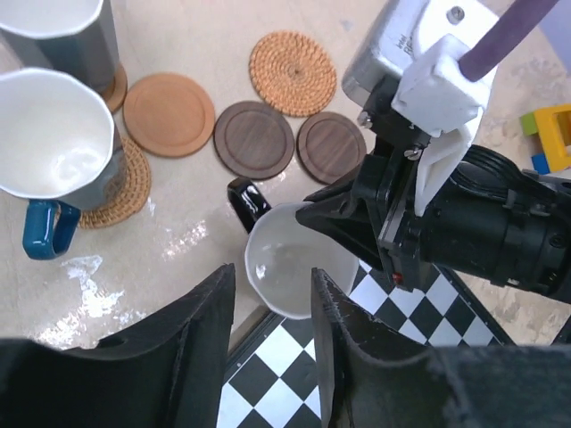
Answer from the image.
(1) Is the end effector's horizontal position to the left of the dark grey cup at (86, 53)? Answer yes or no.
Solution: no
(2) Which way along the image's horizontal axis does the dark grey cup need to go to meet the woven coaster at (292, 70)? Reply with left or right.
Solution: right
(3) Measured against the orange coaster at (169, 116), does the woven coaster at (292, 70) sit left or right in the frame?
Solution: right
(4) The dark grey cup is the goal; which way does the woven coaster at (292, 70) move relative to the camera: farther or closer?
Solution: closer
